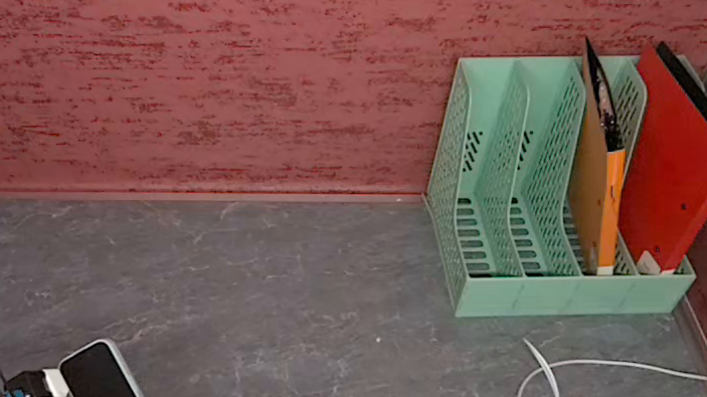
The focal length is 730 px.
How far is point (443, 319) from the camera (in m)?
1.09
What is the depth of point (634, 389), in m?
1.01
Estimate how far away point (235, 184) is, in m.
1.25
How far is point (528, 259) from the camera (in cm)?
115.5
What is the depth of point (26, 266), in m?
1.14
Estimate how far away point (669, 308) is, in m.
1.08
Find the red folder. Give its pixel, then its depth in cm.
(664, 205), 95.0 cm
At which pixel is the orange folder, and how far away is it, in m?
(601, 193), 0.916 m
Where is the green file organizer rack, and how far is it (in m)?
(515, 225), 1.186 m
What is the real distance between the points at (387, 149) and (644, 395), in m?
0.53
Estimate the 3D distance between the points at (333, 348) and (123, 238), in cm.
39.2
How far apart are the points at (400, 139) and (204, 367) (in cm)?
48.6
